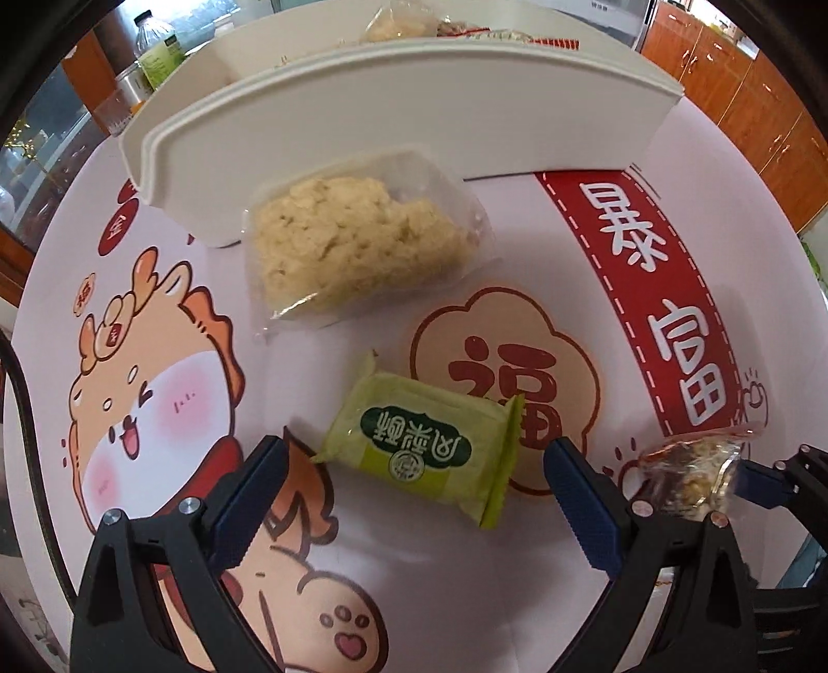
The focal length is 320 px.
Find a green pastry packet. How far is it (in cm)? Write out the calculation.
Position in the image: (422, 445)
Endpoints: (345, 399), (514, 466)
Apparent size = √((514 − 345)² + (466 − 399)²) = 182 px
Real size ≈ 6.3 cm
Distance from the camera = focal length × real size ÷ apparent size = 320 × 6.3 ÷ 182 = 11.1 cm
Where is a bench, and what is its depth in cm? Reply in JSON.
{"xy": [544, 259], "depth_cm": 14.3}
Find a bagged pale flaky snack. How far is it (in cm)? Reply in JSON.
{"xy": [352, 238], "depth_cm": 11.5}
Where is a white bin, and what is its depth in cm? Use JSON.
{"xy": [414, 124], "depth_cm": 11.1}
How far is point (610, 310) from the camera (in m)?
0.134
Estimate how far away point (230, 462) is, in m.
0.117
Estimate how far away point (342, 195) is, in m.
0.118
